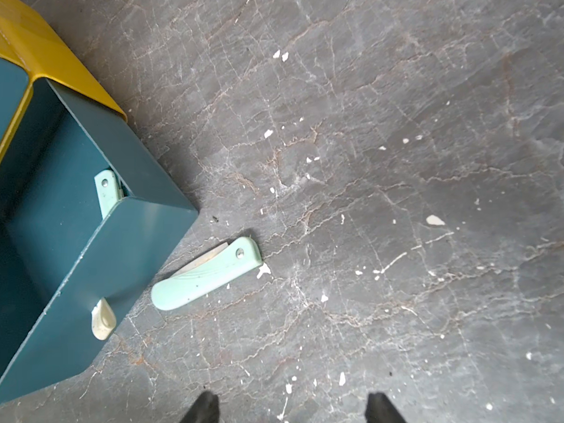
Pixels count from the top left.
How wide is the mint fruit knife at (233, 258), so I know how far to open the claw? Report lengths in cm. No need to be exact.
3 cm.
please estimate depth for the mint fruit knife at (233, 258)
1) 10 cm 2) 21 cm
2
